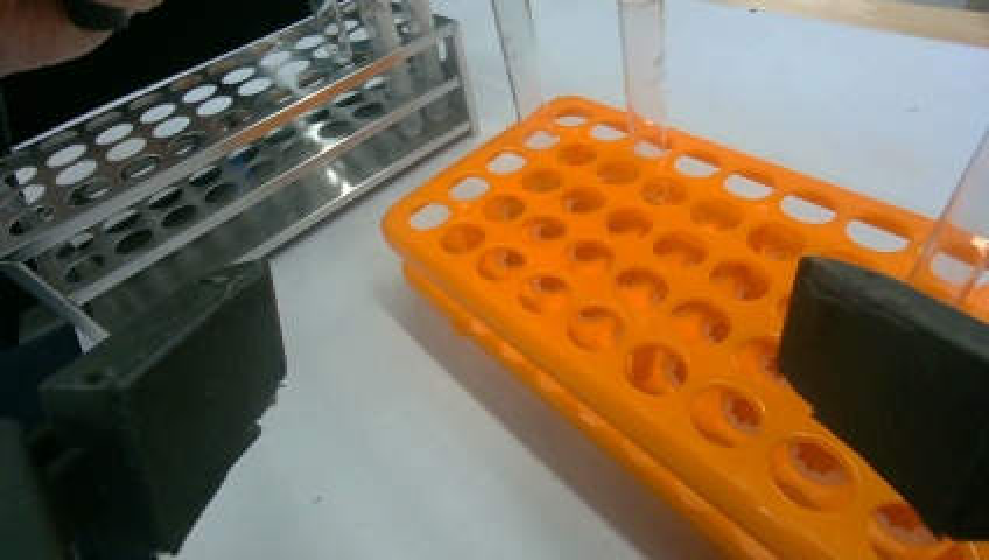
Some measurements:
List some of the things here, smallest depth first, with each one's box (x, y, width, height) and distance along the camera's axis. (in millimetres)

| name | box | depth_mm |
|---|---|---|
| clear glass test tube | [907, 131, 82, 191] | 140 |
| clear glass test tube | [618, 0, 49, 149] | 170 |
| orange test tube rack | [383, 98, 606, 462] | 171 |
| clear glass test tube | [492, 0, 61, 135] | 203 |
| metal test tube rack | [0, 5, 476, 336] | 282 |
| clear glass test tube | [357, 0, 65, 138] | 285 |

